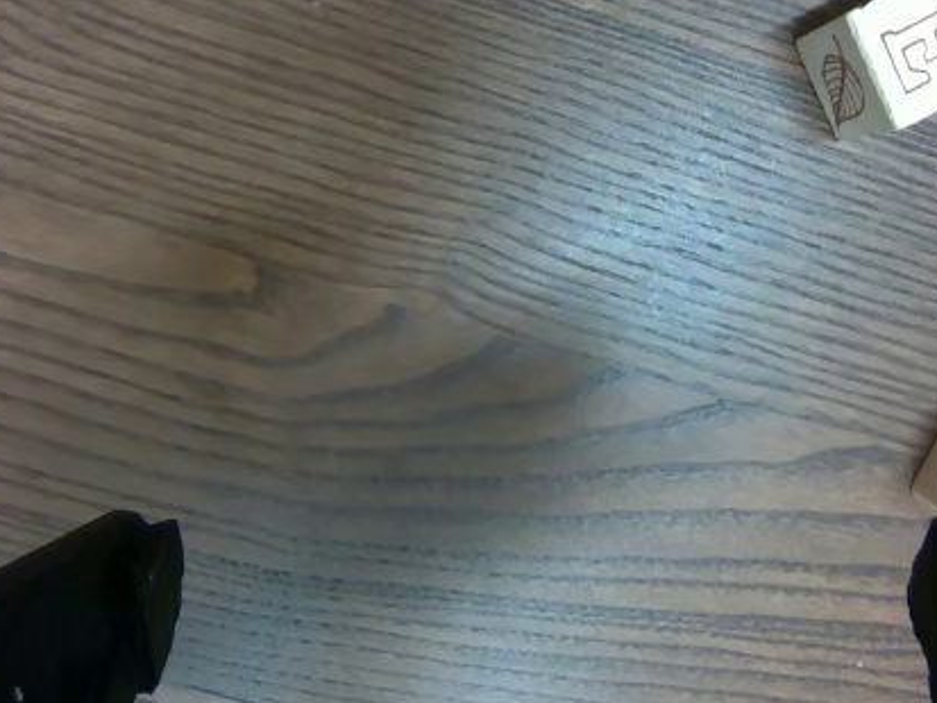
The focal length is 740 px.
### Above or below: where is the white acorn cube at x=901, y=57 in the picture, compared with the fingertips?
above

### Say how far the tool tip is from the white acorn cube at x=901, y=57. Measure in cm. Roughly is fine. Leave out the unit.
15

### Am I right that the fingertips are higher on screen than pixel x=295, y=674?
yes

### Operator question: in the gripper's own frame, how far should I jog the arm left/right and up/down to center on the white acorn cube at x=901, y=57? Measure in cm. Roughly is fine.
9 right, then 5 up

